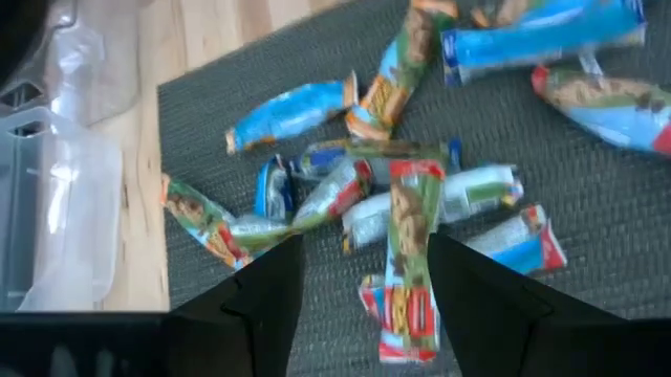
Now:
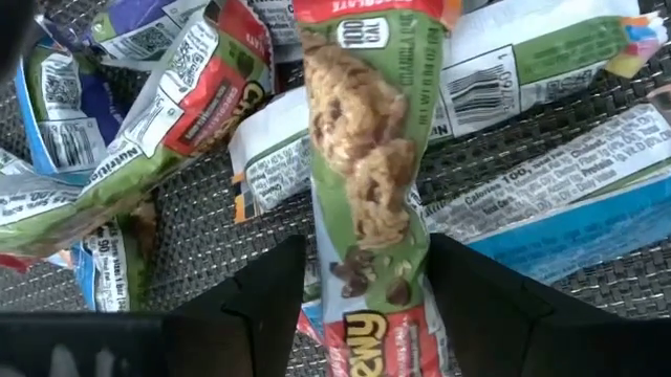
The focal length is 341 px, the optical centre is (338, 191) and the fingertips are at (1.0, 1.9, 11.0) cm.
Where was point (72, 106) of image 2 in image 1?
[278, 191]
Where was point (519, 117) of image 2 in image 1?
[473, 217]
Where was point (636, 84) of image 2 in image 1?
[516, 207]
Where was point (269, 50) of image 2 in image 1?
[370, 179]
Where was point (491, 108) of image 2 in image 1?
[459, 211]
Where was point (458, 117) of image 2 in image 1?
[447, 214]
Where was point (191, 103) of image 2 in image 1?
[340, 195]
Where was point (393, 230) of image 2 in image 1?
[415, 249]
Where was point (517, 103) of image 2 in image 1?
[469, 210]
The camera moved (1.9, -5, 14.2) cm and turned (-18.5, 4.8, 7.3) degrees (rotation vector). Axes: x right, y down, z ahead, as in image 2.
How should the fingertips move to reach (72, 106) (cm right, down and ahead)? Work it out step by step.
Match in image 1: (278, 191)
Lens distortion: small
With the camera's turn undone = (278, 191) rotated by (18.5, -4.8, -7.3) degrees = (237, 86)
Shift in x = 237 - 72 = 165 px
Pixels from centre = 237 - 338 = -101 px
Depth = (focal length × move right - pixels from centre × move ahead) / shift = (341 × 1.9 - (-101) × 14.2) / 165 = (647.9 - (-1434.2)) / 165 = 2082.1 / 165 = 12.6 cm
Right of the camera ≈ -10.0 cm
Down from the camera ≈ -3.2 cm
From the fingertips = (right, down, depth) - fingertips = (-10.0, -3.2, 12.6) - (1.0, 1.9, 11.0) = (-11.0, -5.1, 1.6) cm
Between the fingers? no
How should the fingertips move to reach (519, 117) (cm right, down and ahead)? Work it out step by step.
Match in image 1: (473, 217)
Lens distortion: small
With the camera's turn undone = (473, 217) rotated by (18.5, -4.8, -7.3) degrees = (440, 90)
Shift in x = 440 - 519 = -79 px
Pixels from centre = 440 - 338 = 102 px
Depth = (focal length × move right - pixels from centre × move ahead) / shift = (341 × 1.9 - 102 × 14.2) / (-79) = (647.9 - 1448.4) / (-79) = -800.5 / (-79) = 10.1 cm
Right of the camera = (x - centre x) × depth / focal length = (519 - 338) × 10.1 / 341 = 5.4 cm
Down from the camera = (y - centre y) × depth / focal length = (117 - 191) × 10.1 / 341 = -2.2 cm
From the fingertips = (right, down, depth) - fingertips = (5.4, -2.2, 10.1) - (1.0, 1.9, 11.0) = (4.4, -4.1, -0.9) cm
Between the fingers? no
